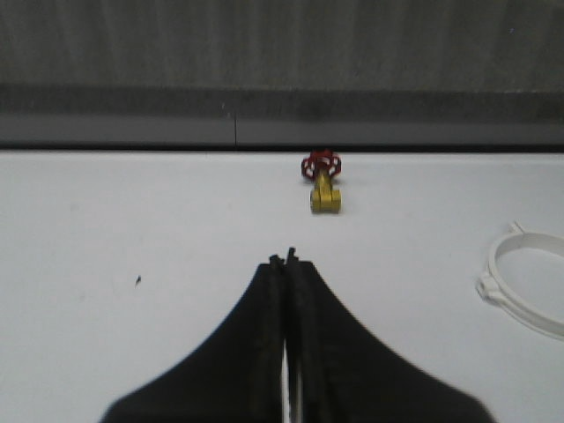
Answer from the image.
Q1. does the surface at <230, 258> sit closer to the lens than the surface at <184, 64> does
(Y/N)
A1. Y

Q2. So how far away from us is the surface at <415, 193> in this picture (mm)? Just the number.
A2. 549

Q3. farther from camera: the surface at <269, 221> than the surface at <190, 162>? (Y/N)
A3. N

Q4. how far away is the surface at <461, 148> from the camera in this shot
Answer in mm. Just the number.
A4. 625

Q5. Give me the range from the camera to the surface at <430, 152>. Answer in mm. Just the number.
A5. 626

